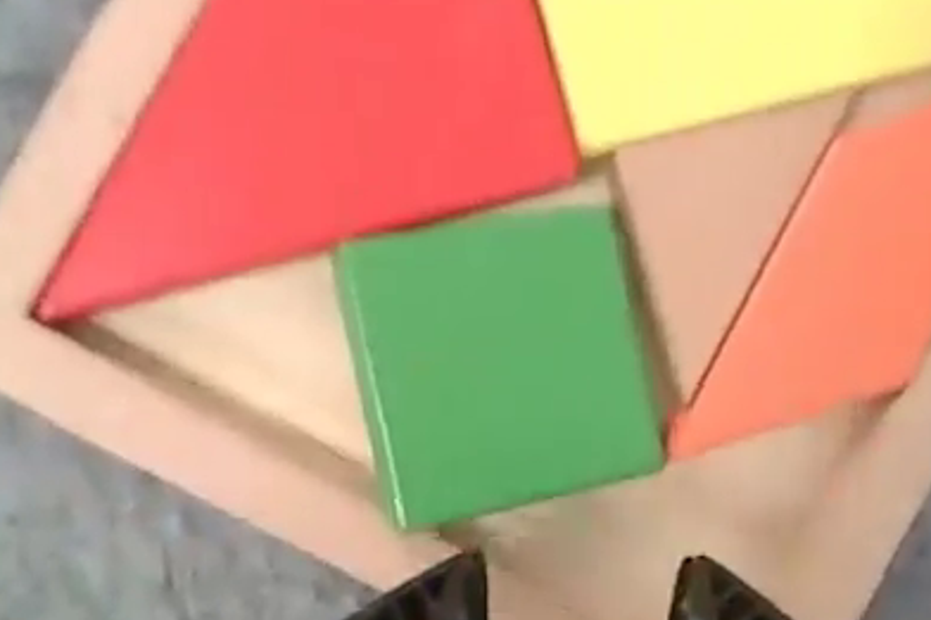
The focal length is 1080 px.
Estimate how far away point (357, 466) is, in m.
0.15
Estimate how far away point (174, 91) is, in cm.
13.5
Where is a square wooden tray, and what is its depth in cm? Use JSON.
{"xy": [224, 393], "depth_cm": 14.2}
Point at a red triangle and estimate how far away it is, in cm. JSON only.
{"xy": [359, 84], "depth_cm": 13.8}
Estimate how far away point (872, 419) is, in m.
0.15
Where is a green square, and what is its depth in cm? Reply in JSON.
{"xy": [492, 333], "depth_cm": 13.8}
